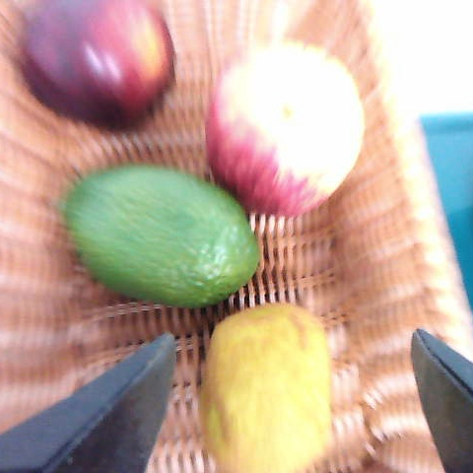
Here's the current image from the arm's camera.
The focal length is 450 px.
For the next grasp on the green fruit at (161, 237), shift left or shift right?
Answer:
left
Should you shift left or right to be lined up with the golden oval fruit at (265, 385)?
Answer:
left
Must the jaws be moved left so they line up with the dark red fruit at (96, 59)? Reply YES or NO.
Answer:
YES.
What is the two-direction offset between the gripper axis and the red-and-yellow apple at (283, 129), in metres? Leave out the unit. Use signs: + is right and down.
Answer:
(-0.006, -0.048)
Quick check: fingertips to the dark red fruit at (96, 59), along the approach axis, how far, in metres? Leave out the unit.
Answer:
0.097
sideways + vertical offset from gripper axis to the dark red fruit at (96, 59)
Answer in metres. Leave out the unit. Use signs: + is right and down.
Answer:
(-0.084, -0.075)
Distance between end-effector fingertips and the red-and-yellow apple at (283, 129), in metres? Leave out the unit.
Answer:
0.095
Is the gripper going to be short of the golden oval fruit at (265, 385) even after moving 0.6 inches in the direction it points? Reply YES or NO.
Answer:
YES.
